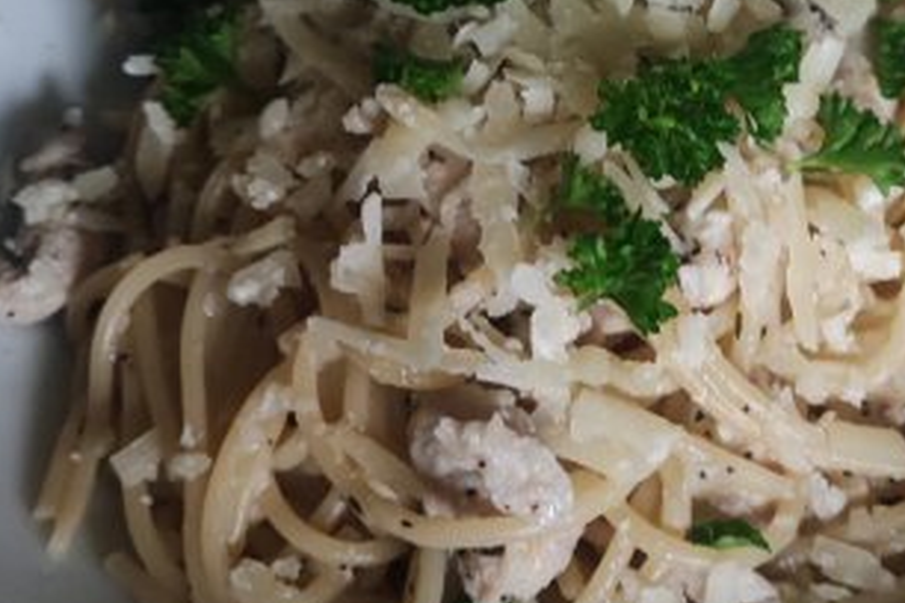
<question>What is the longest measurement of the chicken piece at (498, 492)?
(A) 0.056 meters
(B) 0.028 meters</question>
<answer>B</answer>
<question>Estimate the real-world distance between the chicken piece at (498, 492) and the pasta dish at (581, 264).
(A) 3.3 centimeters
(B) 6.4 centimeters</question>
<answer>A</answer>
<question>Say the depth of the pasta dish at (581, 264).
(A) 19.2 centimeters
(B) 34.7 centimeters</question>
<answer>B</answer>
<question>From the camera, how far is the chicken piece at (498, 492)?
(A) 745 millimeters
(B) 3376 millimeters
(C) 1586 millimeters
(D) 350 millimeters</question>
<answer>D</answer>
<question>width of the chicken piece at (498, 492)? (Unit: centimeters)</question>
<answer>1.8 centimeters</answer>
